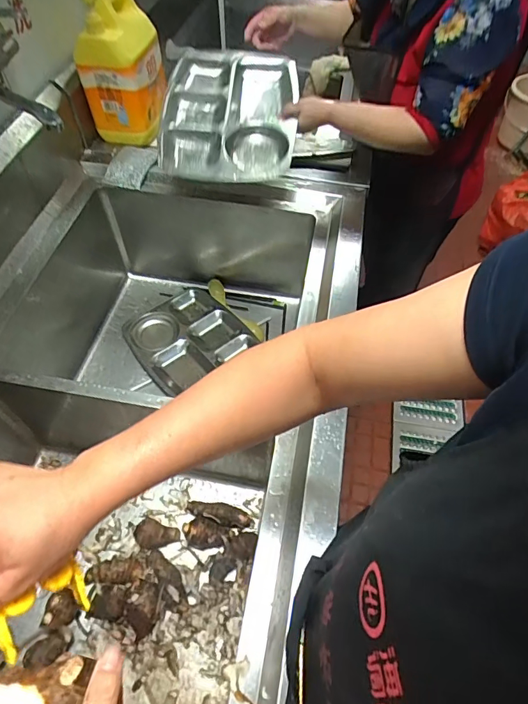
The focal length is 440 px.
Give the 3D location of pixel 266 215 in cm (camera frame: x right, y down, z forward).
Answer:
(0.5, -30.2, 97.7)

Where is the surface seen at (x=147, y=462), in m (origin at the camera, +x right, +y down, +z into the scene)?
(-0.088, 0.083, 0.332)

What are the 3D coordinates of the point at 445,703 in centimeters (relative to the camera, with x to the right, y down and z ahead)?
(8.2, 15.9, 19.8)

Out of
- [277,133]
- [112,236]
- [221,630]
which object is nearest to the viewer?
[221,630]

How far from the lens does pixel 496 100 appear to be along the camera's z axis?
95.2 cm

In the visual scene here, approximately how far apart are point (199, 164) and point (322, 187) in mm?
295

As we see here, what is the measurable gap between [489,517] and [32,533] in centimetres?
27.8

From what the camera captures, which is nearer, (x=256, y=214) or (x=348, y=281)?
(x=256, y=214)

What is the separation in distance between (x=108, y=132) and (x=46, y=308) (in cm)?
42.9

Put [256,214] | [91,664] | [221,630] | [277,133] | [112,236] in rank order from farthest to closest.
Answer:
1. [112,236]
2. [256,214]
3. [277,133]
4. [221,630]
5. [91,664]

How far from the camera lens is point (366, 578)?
27.6 centimetres

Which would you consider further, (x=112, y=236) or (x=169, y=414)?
(x=112, y=236)

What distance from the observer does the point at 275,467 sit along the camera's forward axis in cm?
62.6

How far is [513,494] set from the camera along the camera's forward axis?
0.667ft

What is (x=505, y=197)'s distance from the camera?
1.99 meters

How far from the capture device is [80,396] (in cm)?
69.2

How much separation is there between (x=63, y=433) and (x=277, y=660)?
575 millimetres

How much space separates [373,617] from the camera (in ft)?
0.86

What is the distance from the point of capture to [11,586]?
0.29 metres

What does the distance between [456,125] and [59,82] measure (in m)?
0.81

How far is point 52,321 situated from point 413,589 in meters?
0.97

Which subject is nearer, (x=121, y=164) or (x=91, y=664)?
(x=91, y=664)

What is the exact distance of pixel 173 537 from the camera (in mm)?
800
